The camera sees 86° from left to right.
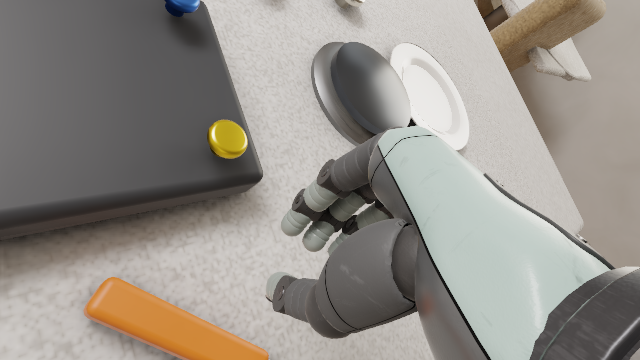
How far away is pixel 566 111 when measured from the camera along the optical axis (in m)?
2.64

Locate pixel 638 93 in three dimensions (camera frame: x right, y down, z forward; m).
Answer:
(2.150, -0.584, 2.334)

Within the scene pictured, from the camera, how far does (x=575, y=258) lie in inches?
2.83

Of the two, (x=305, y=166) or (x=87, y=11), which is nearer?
(x=87, y=11)

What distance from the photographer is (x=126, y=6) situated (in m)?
0.23

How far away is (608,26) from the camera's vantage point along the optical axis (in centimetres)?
239.4

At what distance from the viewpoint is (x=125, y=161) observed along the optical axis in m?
0.20

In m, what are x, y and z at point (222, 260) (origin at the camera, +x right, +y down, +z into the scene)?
(-0.070, 0.057, 0.246)

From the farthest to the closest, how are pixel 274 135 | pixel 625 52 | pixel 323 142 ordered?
1. pixel 625 52
2. pixel 323 142
3. pixel 274 135

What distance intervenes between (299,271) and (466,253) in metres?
0.22

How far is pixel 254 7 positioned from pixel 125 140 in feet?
0.76

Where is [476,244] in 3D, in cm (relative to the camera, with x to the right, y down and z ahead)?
(3.5, 1.5, 7.8)

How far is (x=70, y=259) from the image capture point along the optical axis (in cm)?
19.4

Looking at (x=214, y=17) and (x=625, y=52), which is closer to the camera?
(x=214, y=17)

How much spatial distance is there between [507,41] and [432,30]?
848 millimetres

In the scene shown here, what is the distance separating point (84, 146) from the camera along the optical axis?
0.614ft

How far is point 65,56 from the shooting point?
198mm

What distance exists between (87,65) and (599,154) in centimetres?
319.5

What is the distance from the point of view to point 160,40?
0.785 feet

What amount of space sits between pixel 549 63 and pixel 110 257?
5.622 ft

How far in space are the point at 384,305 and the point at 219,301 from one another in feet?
0.55

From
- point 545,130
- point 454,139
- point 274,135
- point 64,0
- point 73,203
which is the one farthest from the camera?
point 545,130

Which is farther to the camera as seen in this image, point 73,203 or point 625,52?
point 625,52
